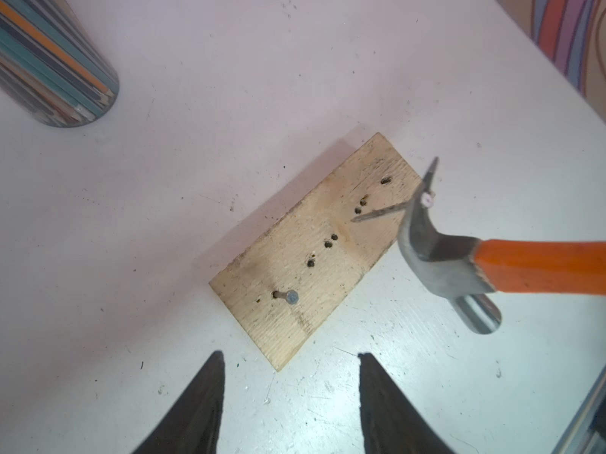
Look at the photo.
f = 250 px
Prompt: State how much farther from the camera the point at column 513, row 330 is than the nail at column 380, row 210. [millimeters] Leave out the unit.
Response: 46

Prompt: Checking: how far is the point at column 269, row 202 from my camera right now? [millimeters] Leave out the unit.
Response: 248

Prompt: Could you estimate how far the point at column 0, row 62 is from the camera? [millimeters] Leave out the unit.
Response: 163

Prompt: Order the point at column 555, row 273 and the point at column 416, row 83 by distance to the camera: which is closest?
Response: point at column 555, row 273

